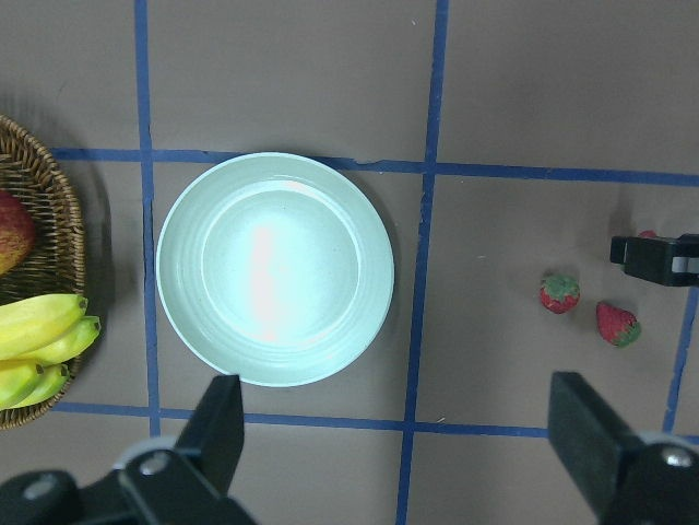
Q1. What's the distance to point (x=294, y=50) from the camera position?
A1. 16.1 in

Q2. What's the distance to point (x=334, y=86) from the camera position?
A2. 16.3 in

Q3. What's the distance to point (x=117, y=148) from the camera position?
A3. 16.9 in

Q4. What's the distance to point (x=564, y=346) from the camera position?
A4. 18.0 in

